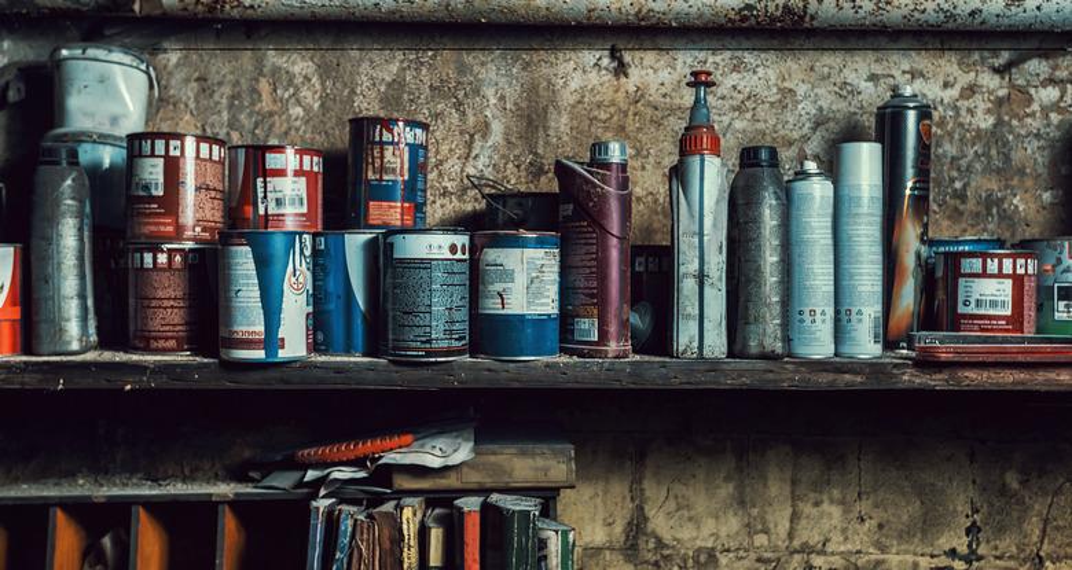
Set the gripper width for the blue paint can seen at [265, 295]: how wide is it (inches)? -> Around 3.9 inches across.
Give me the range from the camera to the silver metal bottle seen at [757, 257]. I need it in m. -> Roughly 1.419 metres from the viewpoint.
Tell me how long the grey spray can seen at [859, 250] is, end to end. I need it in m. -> About 0.243 metres, I think.
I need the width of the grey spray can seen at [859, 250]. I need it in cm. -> About 5.3 centimetres.
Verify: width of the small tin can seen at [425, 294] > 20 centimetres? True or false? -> False
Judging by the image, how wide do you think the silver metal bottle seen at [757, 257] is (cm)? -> Just about 6.1 centimetres.
